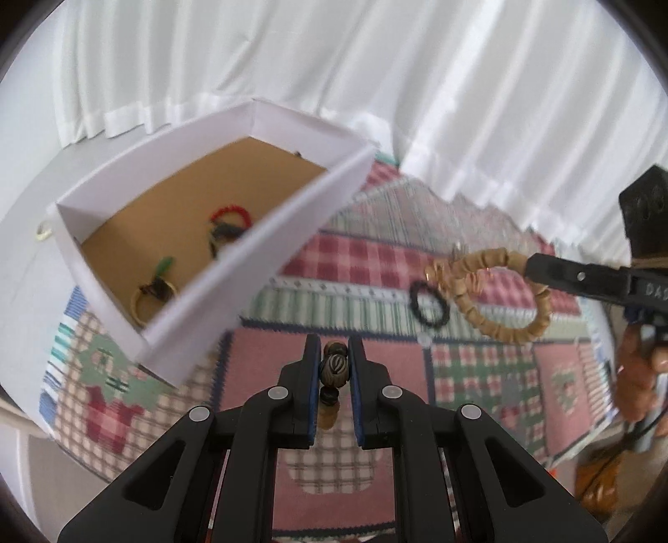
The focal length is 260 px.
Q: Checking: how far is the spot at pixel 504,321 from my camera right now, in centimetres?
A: 38.0 cm
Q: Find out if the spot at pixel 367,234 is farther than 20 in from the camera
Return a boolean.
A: false
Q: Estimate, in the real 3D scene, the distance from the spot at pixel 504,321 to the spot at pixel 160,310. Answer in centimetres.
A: 52.8 cm
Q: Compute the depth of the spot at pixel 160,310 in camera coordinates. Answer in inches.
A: 10.2 in
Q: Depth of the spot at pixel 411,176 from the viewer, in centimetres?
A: 57.9 cm
